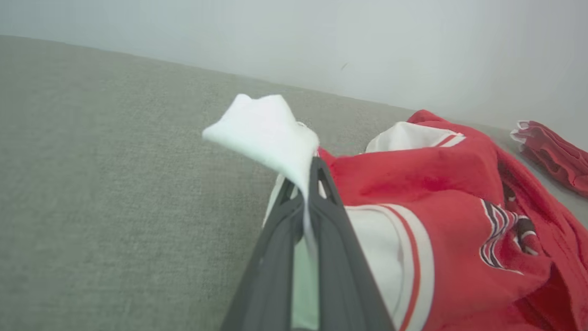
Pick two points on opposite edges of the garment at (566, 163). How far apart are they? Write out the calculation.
Physical span ≈ 5.5 cm
Opposite edges: (557, 179), (576, 147)
Span in pixels = √((576 − 557)² + (179 − 147)²) = 37 px
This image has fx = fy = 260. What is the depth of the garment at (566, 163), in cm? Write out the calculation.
Depth = focal length × physical span / span in pixels = 260 × 5.5 / 37 = 38.6 cm
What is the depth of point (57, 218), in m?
0.14
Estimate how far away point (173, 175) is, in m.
0.18
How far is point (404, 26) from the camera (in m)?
0.52
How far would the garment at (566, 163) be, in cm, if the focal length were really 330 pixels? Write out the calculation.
Depth = focal length × physical span / span in pixels = 330 × 5.5 / 37 = 49.1 cm
